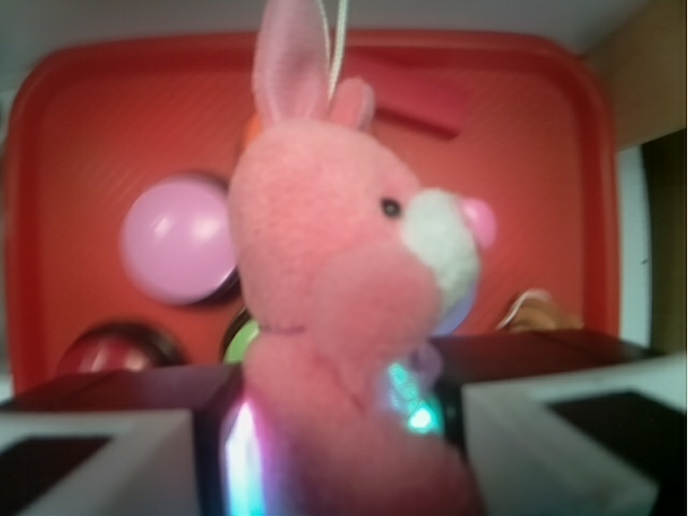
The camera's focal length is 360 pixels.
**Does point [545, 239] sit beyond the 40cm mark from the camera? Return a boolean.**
False

